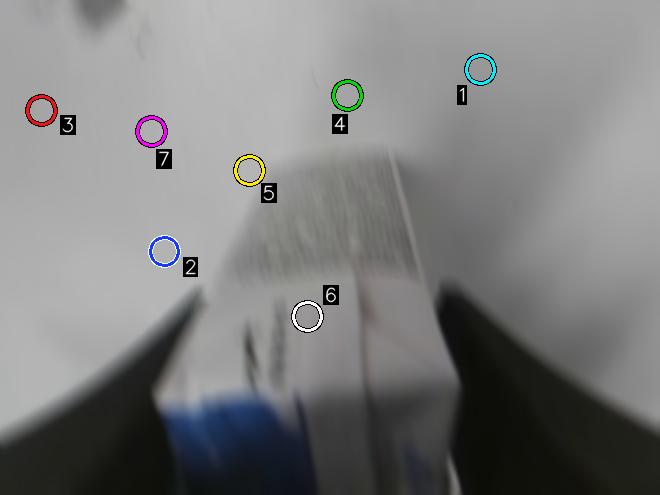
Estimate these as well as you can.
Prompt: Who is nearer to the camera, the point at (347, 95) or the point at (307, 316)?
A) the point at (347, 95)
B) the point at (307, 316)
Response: B)

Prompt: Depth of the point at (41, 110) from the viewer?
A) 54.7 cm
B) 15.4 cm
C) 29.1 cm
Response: B)

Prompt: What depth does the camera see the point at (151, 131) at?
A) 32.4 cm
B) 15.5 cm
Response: B)

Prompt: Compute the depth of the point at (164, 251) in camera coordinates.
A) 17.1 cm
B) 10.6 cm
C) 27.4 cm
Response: A)

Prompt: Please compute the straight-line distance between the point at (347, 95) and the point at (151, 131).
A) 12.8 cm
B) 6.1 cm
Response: B)

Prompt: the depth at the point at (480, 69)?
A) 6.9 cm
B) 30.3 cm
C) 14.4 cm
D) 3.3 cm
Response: C)

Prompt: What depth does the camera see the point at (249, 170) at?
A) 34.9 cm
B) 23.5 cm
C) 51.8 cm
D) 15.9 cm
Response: D)

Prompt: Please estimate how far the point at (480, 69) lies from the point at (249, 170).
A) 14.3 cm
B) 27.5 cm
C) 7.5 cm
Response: C)

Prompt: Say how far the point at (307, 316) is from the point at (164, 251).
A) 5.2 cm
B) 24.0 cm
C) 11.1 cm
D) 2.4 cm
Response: C)

